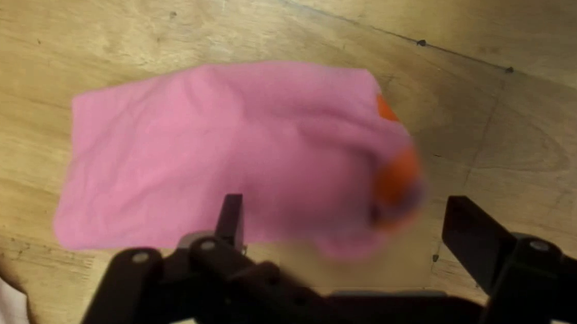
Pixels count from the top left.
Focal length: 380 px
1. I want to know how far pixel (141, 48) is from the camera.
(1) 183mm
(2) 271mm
2
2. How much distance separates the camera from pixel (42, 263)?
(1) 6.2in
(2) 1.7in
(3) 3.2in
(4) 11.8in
4
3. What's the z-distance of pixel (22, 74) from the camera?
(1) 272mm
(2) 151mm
1
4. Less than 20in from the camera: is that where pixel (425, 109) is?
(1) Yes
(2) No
1
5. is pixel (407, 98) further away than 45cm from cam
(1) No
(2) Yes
1
